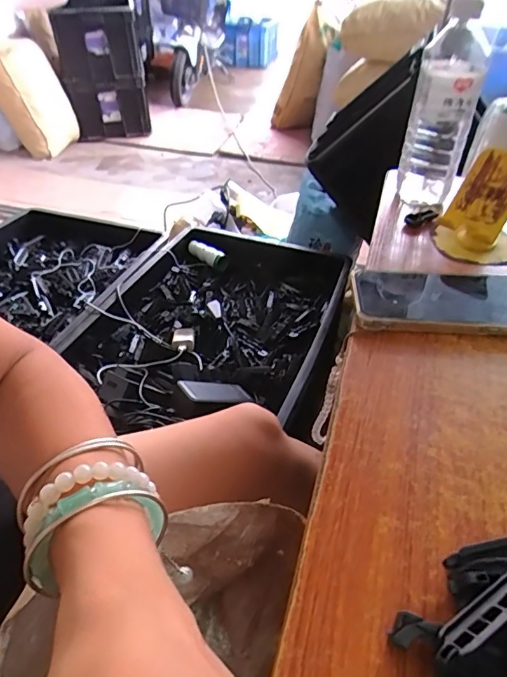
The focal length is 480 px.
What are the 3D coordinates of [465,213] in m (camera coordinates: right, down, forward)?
(0.221, -0.130, 0.497)

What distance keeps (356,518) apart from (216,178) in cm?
221.6

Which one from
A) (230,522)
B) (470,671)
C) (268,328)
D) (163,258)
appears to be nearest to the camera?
(470,671)

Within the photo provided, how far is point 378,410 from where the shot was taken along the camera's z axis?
13.22 inches

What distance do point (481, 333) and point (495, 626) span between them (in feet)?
0.834

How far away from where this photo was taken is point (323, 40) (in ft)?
8.106

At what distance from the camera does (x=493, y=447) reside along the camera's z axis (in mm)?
316

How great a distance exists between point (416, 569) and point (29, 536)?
0.628 ft

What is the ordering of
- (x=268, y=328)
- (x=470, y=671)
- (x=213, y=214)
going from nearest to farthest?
(x=470, y=671), (x=268, y=328), (x=213, y=214)

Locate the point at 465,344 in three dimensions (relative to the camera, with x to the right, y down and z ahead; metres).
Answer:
(0.177, 0.005, 0.398)

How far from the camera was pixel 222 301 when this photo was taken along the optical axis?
103.2cm

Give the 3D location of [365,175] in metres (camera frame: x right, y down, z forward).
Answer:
(0.209, -0.305, 0.891)

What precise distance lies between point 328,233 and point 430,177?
1.934 ft

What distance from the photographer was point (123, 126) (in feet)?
8.562

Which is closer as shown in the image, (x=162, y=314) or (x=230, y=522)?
(x=230, y=522)

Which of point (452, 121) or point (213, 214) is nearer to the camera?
point (452, 121)

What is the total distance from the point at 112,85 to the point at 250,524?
2.759 meters

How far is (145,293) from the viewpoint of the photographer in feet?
3.303

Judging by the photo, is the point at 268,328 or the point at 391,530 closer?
the point at 391,530

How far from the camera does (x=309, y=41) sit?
2.460 metres

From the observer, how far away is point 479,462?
0.306m

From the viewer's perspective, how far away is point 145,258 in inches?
42.69

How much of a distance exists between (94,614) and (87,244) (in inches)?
44.62
